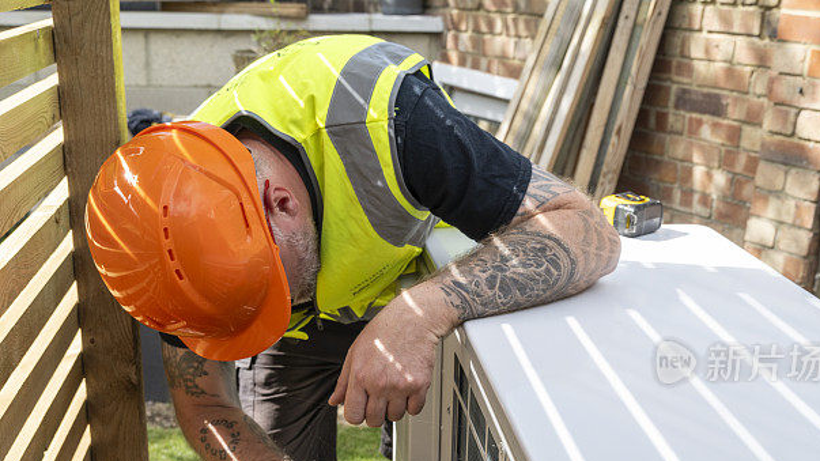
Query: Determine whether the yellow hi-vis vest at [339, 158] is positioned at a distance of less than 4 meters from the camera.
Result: Yes
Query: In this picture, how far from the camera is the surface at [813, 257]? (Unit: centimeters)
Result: 322.3
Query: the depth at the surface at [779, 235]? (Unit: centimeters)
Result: 328.8
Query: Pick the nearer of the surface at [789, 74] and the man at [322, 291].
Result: man at [322, 291]
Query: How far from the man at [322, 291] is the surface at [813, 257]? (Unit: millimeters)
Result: 1409
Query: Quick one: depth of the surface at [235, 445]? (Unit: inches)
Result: 90.9
